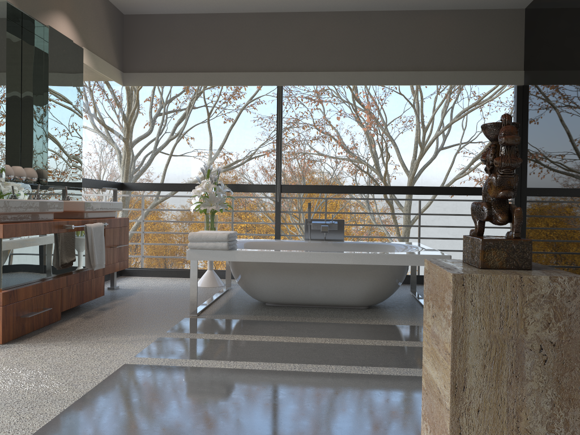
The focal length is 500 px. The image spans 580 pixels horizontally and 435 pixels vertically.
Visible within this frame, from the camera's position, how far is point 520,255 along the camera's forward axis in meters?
1.19

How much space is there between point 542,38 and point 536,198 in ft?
5.15

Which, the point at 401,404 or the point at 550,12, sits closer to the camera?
the point at 401,404

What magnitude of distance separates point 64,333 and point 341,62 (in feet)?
12.9

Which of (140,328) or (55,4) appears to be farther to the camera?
(55,4)

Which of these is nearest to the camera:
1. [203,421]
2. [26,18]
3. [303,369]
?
[203,421]

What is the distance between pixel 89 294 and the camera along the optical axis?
4009 mm

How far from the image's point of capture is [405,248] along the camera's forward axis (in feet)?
14.9

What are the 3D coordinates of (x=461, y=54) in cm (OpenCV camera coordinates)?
(186, -171, 544)

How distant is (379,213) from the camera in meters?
8.85

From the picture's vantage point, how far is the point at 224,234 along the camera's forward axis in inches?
147

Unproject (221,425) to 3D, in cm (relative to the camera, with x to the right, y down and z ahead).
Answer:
(-26, 81, 191)

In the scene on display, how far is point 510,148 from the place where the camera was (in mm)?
1201

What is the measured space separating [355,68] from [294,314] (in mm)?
2966

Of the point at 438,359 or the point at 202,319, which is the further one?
the point at 202,319

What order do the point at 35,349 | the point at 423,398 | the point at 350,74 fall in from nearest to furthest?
1. the point at 423,398
2. the point at 35,349
3. the point at 350,74

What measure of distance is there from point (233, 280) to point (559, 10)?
13.7 ft

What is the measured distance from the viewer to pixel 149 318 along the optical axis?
370 centimetres

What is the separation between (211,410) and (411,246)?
2895 millimetres

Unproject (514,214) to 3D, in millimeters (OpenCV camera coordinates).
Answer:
(539, 6, 1209)

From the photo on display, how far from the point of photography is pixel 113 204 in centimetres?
457

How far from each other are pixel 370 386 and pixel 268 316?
1556mm

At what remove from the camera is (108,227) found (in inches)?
171
